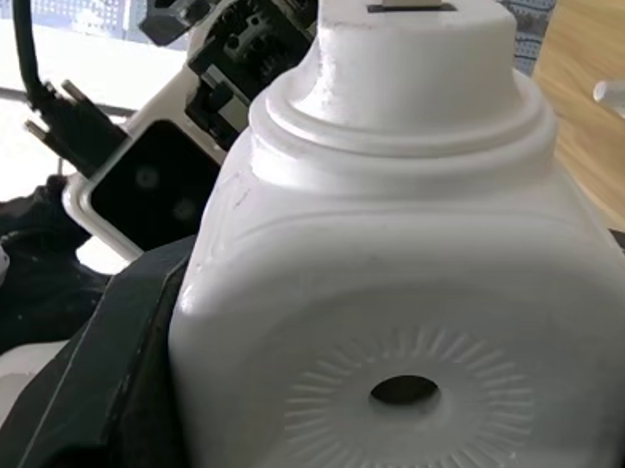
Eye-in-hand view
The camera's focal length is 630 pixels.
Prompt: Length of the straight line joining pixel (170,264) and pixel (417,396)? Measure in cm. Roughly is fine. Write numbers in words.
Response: four centimetres

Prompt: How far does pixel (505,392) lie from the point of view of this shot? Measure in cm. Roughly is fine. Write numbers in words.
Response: seven centimetres

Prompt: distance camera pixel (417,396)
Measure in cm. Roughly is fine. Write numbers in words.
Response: eight centimetres

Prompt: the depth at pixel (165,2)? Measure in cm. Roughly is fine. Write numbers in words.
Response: eighteen centimetres

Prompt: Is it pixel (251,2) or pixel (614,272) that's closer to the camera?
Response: pixel (614,272)

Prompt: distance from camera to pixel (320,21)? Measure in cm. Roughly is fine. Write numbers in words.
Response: seven centimetres

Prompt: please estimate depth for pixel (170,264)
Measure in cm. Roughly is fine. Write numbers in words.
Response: eight centimetres

